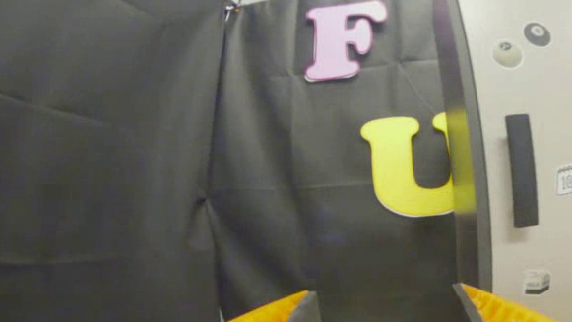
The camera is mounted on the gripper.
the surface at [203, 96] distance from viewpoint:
1111 mm
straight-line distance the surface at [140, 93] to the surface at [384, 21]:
846 mm
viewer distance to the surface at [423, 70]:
855 mm
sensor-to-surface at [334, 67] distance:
980 mm
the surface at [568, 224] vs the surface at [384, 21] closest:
The surface at [568, 224]
